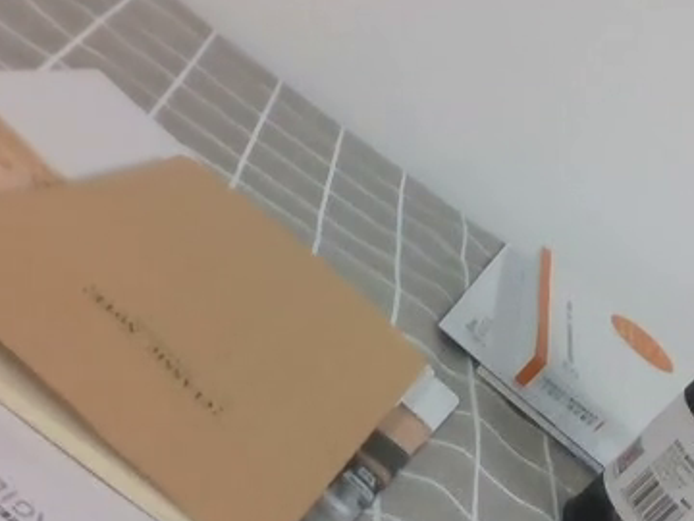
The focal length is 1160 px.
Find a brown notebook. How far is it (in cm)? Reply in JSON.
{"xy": [213, 350], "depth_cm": 39.2}
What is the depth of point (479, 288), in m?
0.650
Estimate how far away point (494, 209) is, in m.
0.776
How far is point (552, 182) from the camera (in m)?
0.763
